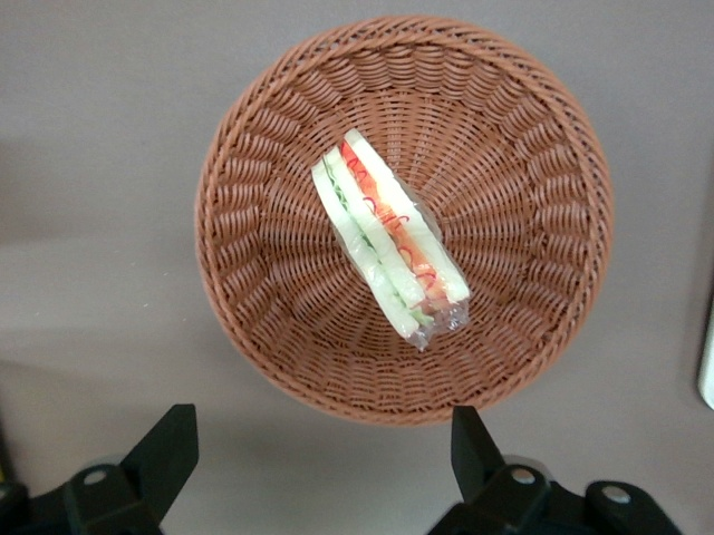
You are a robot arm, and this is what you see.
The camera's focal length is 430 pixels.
[request] At which pixel can you see the sandwich, and how far away, in centimeters?
[reply] (389,234), 25.9 cm
[request] Give a pixel on the basket, and its distance along the optical axis in centimeters.
[reply] (257,280), 35.0 cm
